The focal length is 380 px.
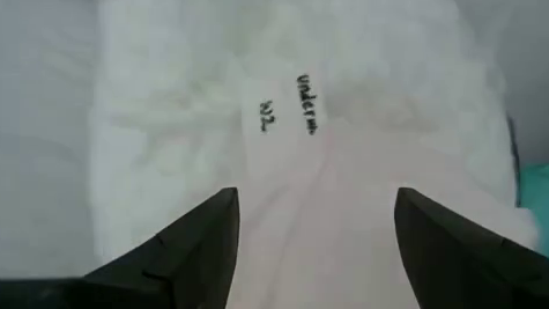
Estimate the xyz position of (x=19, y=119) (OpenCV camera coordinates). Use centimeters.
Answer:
(-23.1, -3.1, 33.8)

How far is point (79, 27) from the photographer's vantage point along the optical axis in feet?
1.078

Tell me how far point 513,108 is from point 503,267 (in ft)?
0.821

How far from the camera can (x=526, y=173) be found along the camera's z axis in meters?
0.262

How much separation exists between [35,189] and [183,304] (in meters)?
0.336

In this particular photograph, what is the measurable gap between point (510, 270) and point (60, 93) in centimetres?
36.1

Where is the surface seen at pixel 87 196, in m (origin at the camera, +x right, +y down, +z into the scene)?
(-0.162, 0.036, 0.325)

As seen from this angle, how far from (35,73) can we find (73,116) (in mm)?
56

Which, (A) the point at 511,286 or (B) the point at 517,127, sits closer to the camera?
(A) the point at 511,286

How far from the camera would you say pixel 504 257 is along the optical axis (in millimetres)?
66

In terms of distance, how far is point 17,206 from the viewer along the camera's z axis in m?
0.337

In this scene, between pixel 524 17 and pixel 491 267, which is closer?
pixel 491 267

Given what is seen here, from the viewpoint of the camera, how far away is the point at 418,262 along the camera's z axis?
89 millimetres

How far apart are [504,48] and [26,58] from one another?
0.401m

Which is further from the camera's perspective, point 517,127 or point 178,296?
point 517,127

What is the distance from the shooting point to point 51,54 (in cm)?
33.3

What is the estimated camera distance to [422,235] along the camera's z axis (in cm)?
8.7

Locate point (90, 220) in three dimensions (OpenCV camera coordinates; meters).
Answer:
(-0.158, 0.056, 0.325)

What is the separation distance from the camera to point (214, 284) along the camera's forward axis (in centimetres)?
8.1

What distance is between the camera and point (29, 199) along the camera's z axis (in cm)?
33.5

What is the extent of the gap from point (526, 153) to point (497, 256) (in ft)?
0.802
